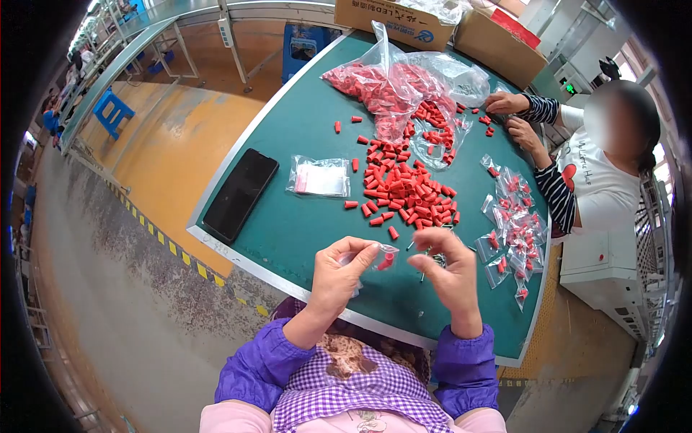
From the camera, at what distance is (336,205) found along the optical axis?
38.1 centimetres

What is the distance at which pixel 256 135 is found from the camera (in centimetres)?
40.0

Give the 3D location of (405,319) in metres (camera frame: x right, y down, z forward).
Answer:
(0.092, 0.168, 0.344)

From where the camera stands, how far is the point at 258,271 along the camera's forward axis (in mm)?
339

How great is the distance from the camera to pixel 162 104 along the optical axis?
143.3 centimetres

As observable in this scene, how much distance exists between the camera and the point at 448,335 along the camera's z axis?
28.2 centimetres

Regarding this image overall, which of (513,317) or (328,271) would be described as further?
(513,317)

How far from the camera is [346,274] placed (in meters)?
0.261

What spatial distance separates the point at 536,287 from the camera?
0.386m

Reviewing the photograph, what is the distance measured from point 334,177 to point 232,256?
0.227m

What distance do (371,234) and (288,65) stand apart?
58.08 inches

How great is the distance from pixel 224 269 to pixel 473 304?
1.270 metres

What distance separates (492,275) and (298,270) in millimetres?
375

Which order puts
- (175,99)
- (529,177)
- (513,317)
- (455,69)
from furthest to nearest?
(175,99) → (529,177) → (455,69) → (513,317)

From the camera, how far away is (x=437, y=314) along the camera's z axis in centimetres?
34.4

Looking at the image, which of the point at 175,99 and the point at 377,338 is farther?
the point at 175,99

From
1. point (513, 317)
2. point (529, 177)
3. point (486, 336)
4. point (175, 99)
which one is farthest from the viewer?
point (175, 99)

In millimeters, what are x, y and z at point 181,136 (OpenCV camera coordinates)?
(-1391, -690, 1309)

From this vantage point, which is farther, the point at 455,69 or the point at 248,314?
the point at 248,314

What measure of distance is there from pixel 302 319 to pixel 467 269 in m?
0.219

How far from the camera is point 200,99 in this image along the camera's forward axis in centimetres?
138.7

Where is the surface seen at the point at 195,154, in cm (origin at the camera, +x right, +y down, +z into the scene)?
(-116.2, -49.1, 128.6)

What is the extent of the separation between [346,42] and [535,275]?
84.9 centimetres
